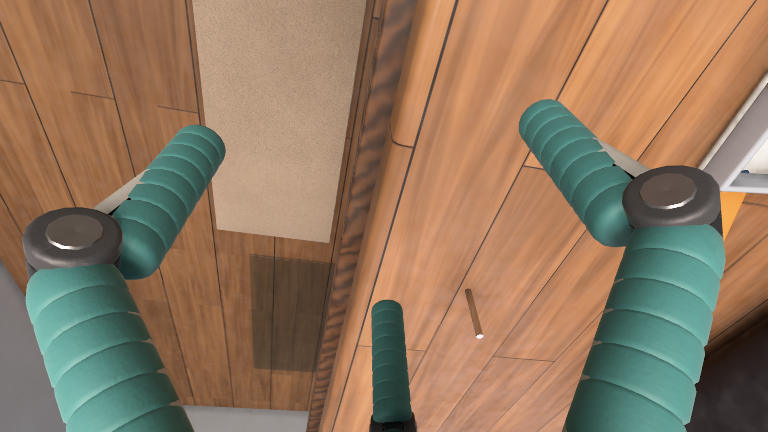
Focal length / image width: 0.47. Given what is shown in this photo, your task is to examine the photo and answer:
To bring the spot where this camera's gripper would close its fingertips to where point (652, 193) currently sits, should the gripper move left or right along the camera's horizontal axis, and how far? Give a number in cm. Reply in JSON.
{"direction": "right", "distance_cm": 5.0}

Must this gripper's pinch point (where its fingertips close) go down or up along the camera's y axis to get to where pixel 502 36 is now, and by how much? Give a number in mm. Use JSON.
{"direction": "up", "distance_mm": 161}

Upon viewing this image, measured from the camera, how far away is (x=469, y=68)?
1.176 ft

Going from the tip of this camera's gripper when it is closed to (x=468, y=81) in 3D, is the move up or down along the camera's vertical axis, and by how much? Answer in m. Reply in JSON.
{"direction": "up", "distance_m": 0.129}

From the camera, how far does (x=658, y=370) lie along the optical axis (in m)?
0.05

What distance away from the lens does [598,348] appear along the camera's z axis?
5.8 cm

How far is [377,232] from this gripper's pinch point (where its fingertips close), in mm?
364

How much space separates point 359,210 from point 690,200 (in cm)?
50.3

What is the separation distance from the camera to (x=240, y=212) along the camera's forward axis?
1402 millimetres

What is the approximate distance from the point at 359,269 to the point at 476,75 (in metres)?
0.32

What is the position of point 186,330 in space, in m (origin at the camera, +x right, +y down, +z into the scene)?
(-1.009, 0.585, 1.904)

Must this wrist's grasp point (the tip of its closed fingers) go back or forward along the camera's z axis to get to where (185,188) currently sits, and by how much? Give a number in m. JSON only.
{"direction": "back", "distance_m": 0.041}

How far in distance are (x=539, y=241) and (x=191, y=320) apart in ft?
6.04

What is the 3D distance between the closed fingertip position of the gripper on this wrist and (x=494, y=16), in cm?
28.3

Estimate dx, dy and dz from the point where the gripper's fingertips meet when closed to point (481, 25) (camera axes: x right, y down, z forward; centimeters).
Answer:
(9.0, -16.7, 20.4)

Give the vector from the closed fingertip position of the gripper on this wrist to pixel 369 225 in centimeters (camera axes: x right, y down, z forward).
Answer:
(-1.8, 1.7, 38.5)

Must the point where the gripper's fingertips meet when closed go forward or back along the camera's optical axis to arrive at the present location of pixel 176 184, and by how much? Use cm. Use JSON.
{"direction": "back", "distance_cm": 4.3}

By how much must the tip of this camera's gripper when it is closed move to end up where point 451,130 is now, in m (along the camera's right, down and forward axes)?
(0.075, -0.088, 0.270)

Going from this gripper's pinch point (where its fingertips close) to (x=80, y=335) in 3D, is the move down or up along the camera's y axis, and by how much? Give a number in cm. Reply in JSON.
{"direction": "down", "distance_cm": 2.2}

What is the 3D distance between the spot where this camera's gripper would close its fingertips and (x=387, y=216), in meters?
0.34
